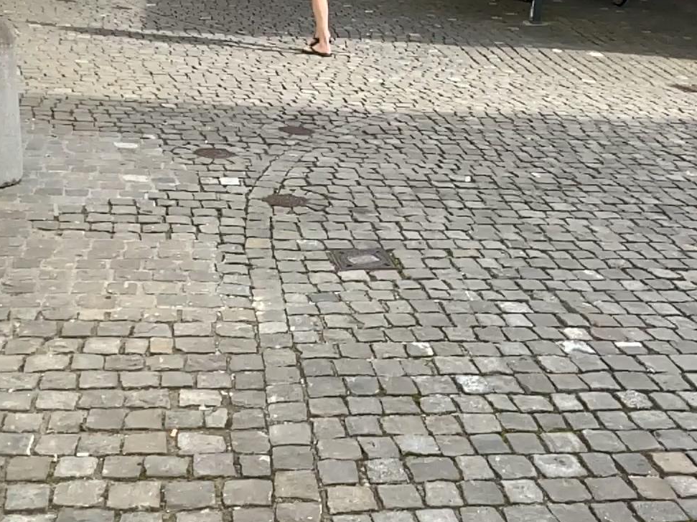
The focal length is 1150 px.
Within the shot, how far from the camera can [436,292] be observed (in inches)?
153

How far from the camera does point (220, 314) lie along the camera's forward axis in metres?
3.56

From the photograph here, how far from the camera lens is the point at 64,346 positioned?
10.7 ft

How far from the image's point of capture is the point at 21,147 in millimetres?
4803

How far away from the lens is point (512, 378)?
10.6ft

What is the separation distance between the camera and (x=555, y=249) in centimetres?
445

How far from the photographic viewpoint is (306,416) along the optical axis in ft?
9.66

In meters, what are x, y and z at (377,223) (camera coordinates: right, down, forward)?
(0.12, -0.15, 4.63)

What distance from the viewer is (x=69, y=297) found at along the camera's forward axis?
360 cm

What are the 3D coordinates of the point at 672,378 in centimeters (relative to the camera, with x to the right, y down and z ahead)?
(95, 35, 333)

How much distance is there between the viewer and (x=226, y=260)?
4.05 m
